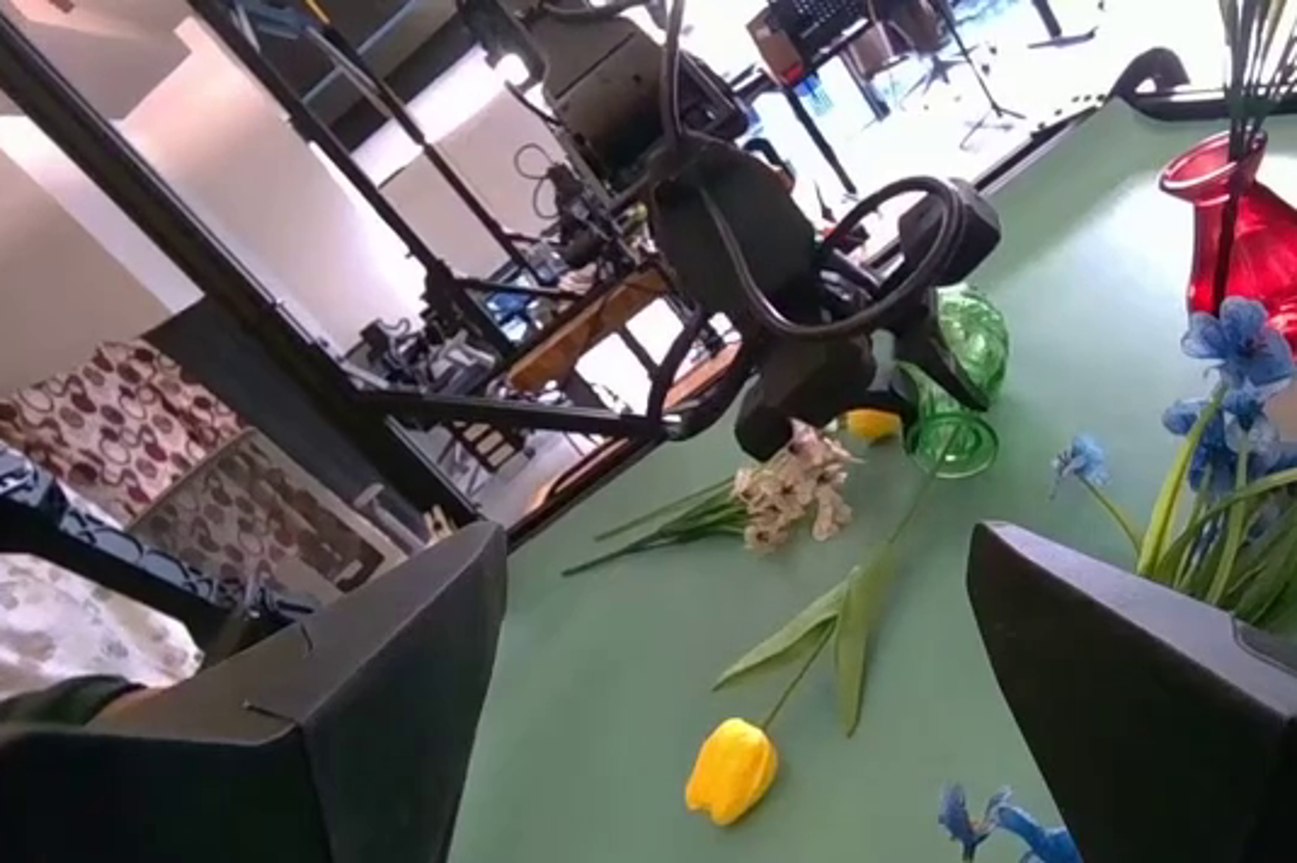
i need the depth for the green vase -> 460 mm.
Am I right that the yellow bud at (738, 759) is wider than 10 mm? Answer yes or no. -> Yes.
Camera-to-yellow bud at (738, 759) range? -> 364 mm.
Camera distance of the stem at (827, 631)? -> 428 mm.
